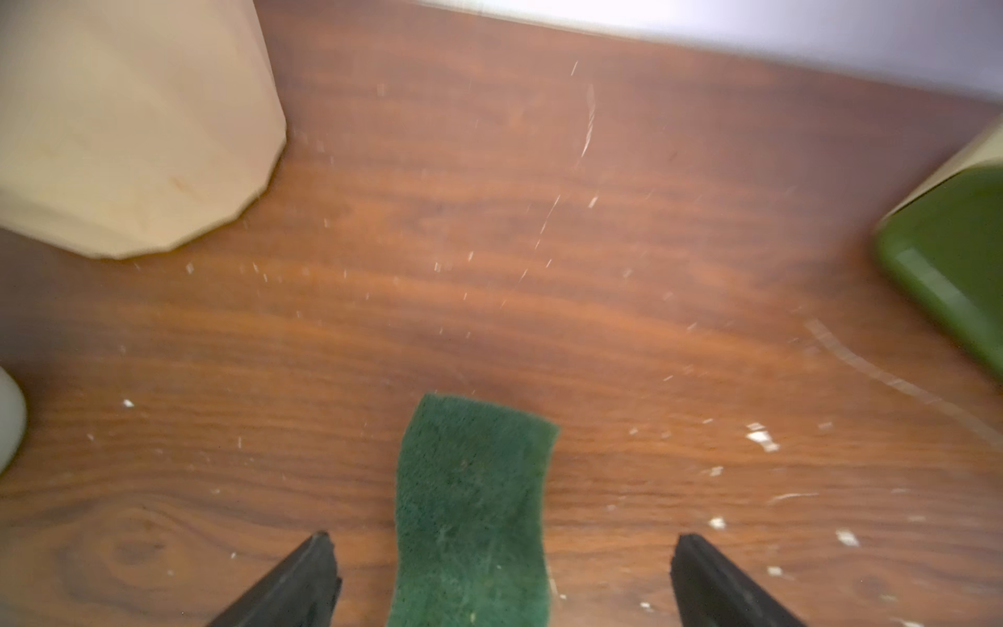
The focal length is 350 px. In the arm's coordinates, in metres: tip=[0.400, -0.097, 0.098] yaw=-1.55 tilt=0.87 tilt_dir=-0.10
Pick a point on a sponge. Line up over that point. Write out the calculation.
Sponge: at (472, 510)
Where the gripper would land: (482, 523)
Offset right in the image: about -0.004 m
Offset up in the image: about 0.005 m
Image right, in the arm's axes = (cos(yaw), sin(yaw)) = (cos(-1.55), sin(-1.55)) = (0.021, -1.000)
Image up, in the arm's axes = (-sin(yaw), cos(yaw)) = (1.000, 0.021)
Move = offset right * image right + offset up * image up = -0.004 * (0.021, -1.000) + 0.005 * (1.000, 0.021) = (0.005, 0.004) m
Target = tip + move = (0.400, -0.097) + (0.005, 0.004) = (0.405, -0.093) m
Distance to move = sqrt(0.005^2 + 0.004^2) = 0.006 m
Already lined up (within 0.02 m)? 0.006 < 0.02, so yes
